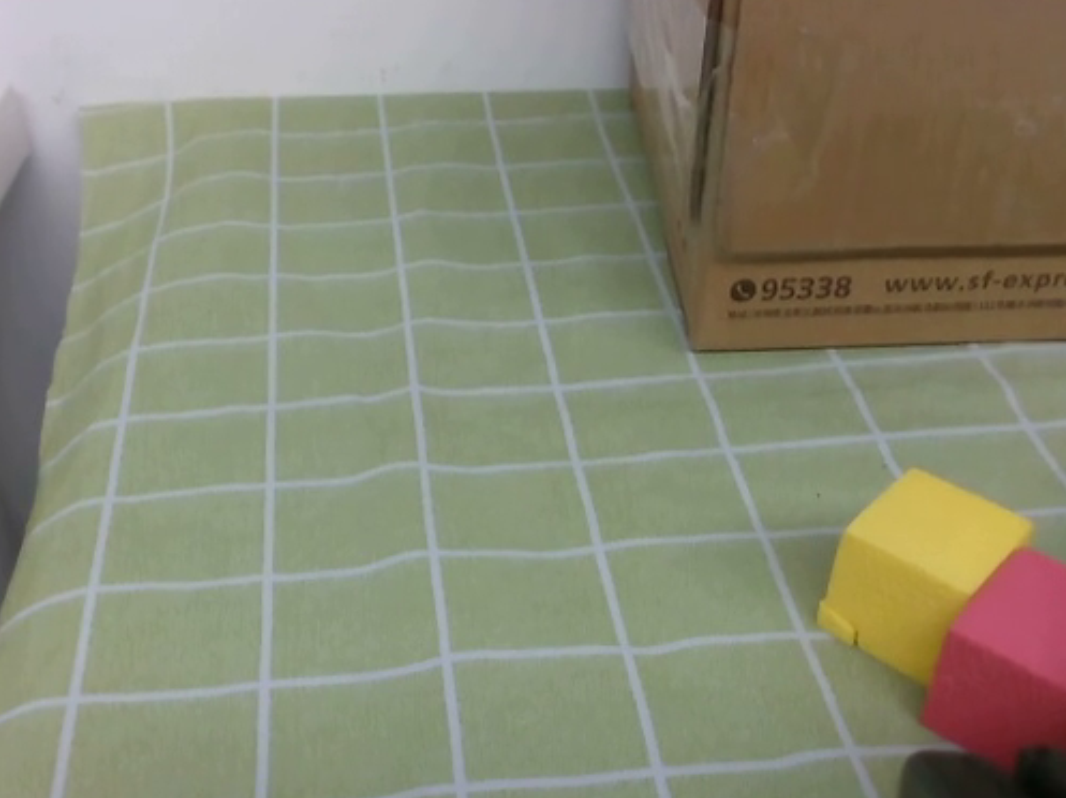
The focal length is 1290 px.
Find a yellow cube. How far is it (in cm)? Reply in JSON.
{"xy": [931, 541], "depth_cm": 33.5}
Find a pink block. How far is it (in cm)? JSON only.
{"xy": [1037, 651], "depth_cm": 30.5}
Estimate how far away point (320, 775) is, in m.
0.33
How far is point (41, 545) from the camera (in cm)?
40.0
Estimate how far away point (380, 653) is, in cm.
35.7
